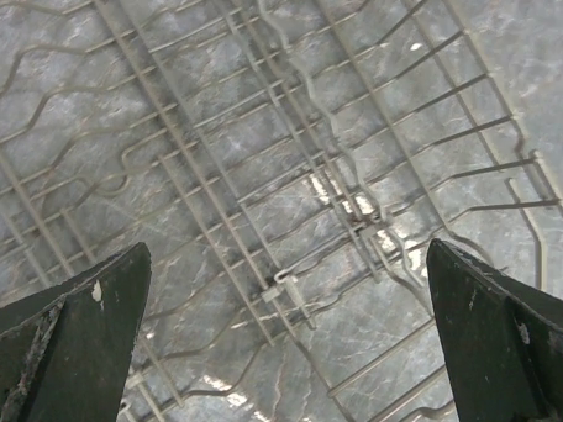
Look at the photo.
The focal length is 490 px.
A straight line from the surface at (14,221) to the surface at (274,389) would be 0.205 meters long.
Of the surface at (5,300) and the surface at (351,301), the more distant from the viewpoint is the surface at (351,301).
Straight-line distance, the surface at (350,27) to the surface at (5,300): 0.304 meters.
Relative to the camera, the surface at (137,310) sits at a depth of 0.141 meters.
